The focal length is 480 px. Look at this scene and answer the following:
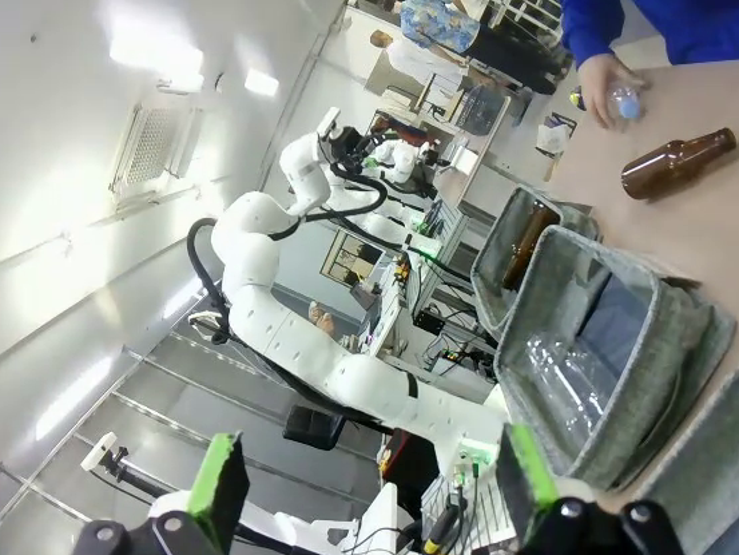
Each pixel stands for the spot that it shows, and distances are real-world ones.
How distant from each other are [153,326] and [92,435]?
47.17 inches

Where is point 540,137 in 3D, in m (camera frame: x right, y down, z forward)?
(1.082, -0.896, 2.839)

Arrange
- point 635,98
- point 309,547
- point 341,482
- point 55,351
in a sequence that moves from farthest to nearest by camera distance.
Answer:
point 341,482, point 55,351, point 309,547, point 635,98

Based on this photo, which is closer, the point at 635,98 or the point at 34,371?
the point at 635,98

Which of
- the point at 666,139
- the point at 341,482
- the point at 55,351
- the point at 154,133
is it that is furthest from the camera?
the point at 341,482

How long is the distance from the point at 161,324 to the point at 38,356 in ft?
5.274

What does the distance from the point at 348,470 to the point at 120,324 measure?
89.13 inches

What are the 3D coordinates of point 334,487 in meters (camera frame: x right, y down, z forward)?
(-0.284, 1.724, 3.697)

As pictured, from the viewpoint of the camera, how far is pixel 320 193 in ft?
4.138

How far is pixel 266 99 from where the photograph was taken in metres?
4.508

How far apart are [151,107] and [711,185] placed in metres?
3.116

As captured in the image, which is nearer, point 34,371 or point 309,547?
point 309,547

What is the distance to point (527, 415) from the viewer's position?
54.9 centimetres

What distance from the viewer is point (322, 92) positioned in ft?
18.341

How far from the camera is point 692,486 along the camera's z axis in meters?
0.293

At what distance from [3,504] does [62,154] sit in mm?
2158

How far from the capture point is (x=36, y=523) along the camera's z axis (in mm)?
2116

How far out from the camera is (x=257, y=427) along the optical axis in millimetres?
3899

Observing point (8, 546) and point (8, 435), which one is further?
point (8, 435)

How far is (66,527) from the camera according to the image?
2.197 meters

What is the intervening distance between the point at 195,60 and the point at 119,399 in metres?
2.678

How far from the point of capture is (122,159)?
2.709m

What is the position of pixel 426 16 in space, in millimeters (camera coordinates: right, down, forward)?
(479, -2166, 3581)
